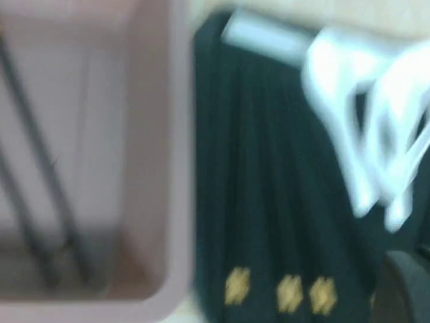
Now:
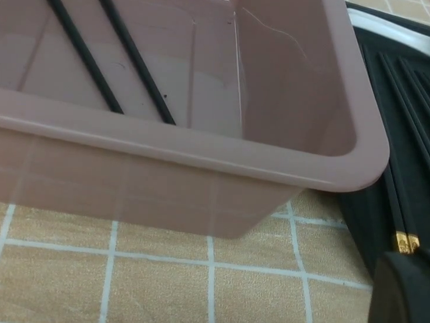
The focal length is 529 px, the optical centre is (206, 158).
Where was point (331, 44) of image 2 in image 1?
[171, 165]
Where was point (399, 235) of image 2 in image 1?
[236, 272]
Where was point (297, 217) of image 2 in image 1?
hidden
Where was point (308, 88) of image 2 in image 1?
[158, 191]
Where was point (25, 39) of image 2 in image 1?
out of view
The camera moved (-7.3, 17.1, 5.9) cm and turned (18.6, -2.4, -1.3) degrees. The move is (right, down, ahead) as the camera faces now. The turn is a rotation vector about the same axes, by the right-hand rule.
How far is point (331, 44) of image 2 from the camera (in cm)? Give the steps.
Match in image 1: (171, 165)
Lens distortion: small
With the camera's turn undone = (171, 165) rotated by (-18.6, 2.4, 1.3) degrees = (190, 343)
Disparity in y = 343 − 44 = 299 px
Pixels from centre = 343 − 158 = 185 px
Depth = (focal length × move down − pixels from centre × move ahead) ÷ disparity = (529 × 17.1 − 185 × 5.9) ÷ 299 = (9045.9 − 1091.5) ÷ 299 = 7954.4 ÷ 299 = 26.6 cm
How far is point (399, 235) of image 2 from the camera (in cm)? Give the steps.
Match in image 1: (236, 272)
Lens distortion: small
With the camera's turn undone = (236, 272) rotated by (-18.6, 2.4, 1.3) degrees = (259, 475)
Disparity in y = 475 − 235 = 240 px
Pixels from centre = 475 − 158 = 317 px
Depth = (focal length × move down − pixels from centre × move ahead) ÷ disparity = (529 × 17.1 − 317 × 5.9) ÷ 240 = (9045.9 − 1870.3) ÷ 240 = 7175.6 ÷ 240 = 29.9 cm
